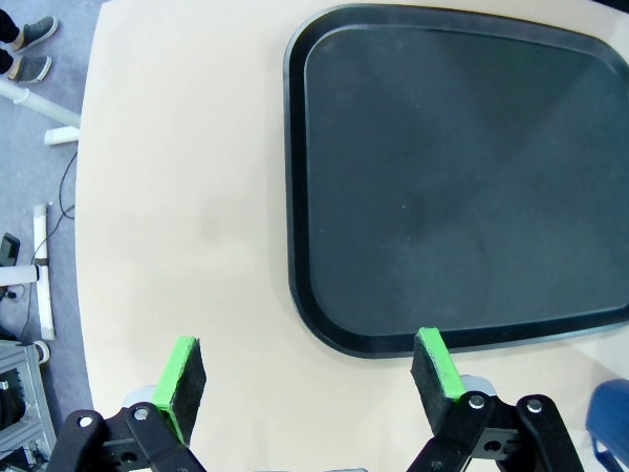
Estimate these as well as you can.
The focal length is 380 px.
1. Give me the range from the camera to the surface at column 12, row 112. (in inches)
The surface at column 12, row 112 is at a depth of 45.5 inches.
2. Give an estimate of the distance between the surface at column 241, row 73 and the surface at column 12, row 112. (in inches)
The estimated distance from the surface at column 12, row 112 to the surface at column 241, row 73 is 60.5 inches.
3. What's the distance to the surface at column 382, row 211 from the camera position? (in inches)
The scene depth at the surface at column 382, row 211 is 10.5 inches.
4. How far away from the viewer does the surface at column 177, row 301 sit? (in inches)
In this image, the depth of the surface at column 177, row 301 is roughly 10.7 inches.
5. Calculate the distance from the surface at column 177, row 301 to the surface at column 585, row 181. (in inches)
The distance from the surface at column 177, row 301 to the surface at column 585, row 181 is 13.7 inches.
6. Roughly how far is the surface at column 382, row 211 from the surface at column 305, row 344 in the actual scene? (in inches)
distance from the surface at column 382, row 211 to the surface at column 305, row 344 is roughly 4.4 inches
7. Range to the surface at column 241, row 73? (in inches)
In this image, the depth of the surface at column 241, row 73 is roughly 10.9 inches.
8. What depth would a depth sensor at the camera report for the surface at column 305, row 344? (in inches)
Relative to the camera, the surface at column 305, row 344 sits at a depth of 10.6 inches.
